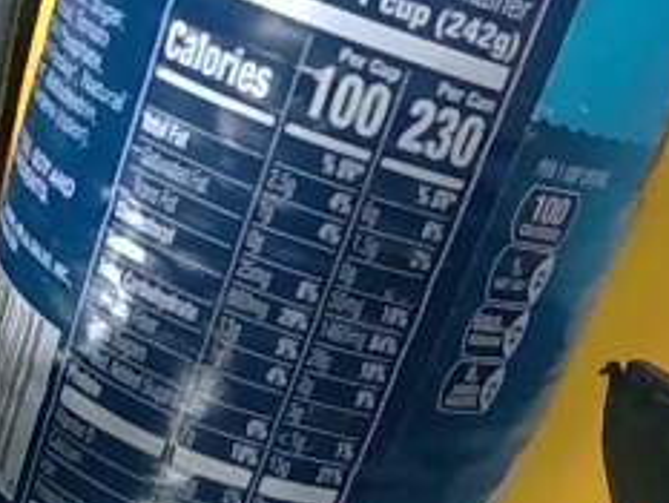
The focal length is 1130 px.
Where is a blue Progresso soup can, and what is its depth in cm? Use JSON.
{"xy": [371, 47], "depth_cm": 11.2}
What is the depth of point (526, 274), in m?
0.125
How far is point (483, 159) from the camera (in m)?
0.116
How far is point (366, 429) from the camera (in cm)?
12.6
